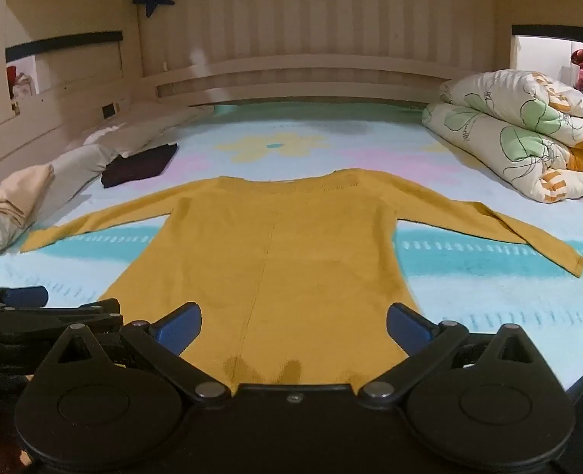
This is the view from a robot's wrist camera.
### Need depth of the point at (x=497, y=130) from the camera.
I'd estimate 51.4 centimeters.

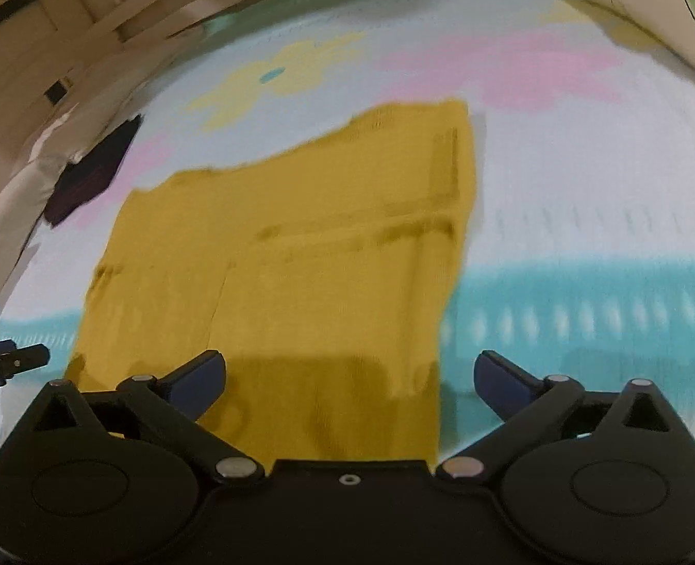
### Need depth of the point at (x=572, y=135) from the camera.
I'd estimate 26.5 centimeters.

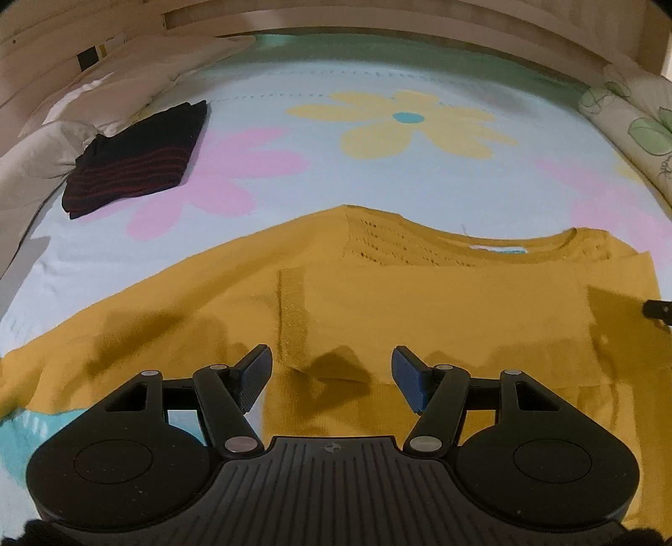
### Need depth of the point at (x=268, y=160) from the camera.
I'd estimate 33.7 centimeters.

